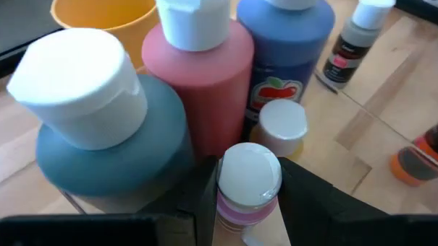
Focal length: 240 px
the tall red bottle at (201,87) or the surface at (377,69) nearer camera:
The tall red bottle at (201,87)
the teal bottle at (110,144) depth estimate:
0.07 meters
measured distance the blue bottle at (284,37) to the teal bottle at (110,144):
0.09 meters
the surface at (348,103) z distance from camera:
0.26 meters
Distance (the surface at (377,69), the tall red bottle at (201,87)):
0.29 meters
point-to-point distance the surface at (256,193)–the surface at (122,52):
0.07 meters
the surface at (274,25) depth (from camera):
0.11 meters
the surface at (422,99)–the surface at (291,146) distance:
0.24 meters
